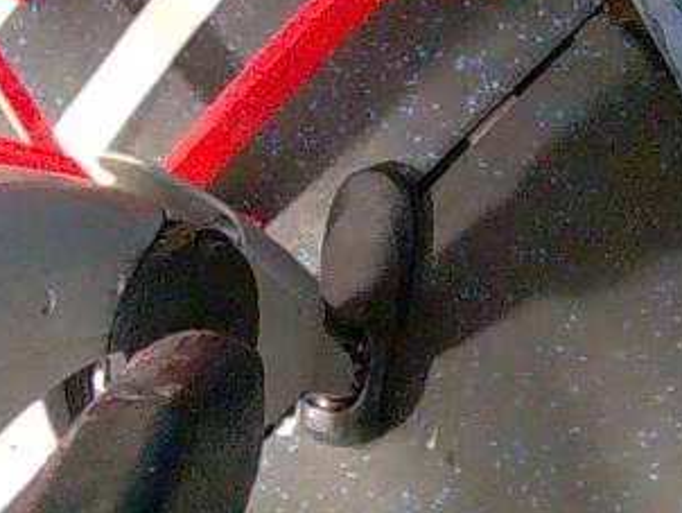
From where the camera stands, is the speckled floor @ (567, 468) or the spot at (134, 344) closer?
spot at (134, 344)

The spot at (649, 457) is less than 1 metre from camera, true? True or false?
true

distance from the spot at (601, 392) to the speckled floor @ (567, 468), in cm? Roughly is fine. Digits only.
6

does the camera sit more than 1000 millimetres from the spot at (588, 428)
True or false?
false

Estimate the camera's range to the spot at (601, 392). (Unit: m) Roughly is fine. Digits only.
0.60

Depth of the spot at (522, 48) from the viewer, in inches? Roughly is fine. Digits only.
24

